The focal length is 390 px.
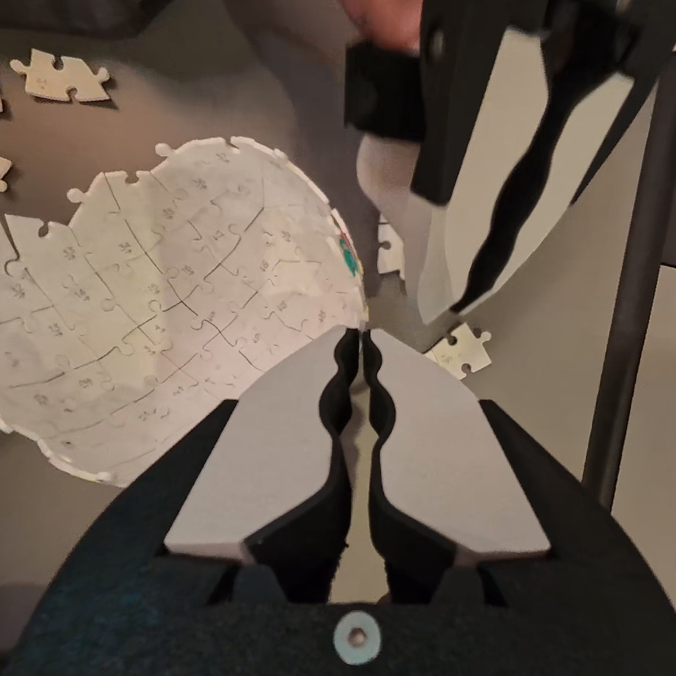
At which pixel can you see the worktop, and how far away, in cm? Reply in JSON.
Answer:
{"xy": [198, 100], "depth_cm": 22.9}

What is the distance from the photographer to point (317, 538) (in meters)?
0.068

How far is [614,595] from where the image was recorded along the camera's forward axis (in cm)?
5.2

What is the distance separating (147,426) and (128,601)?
5.03 inches

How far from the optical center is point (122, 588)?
0.057 metres

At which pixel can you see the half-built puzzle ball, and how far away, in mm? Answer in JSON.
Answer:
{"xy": [137, 302], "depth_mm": 188}

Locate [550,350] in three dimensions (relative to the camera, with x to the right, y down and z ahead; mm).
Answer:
(129, 8, 228)

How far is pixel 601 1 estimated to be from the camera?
96 mm

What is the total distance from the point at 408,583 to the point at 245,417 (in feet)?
0.608

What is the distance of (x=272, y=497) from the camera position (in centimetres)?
7.0

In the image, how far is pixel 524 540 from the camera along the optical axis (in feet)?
0.198

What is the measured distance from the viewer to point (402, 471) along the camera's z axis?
7.4 centimetres

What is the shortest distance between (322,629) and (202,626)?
0.015m

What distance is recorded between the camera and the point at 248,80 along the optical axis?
23.0 centimetres

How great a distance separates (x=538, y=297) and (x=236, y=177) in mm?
177

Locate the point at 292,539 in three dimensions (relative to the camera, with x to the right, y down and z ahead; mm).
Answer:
(-7, 34, 64)
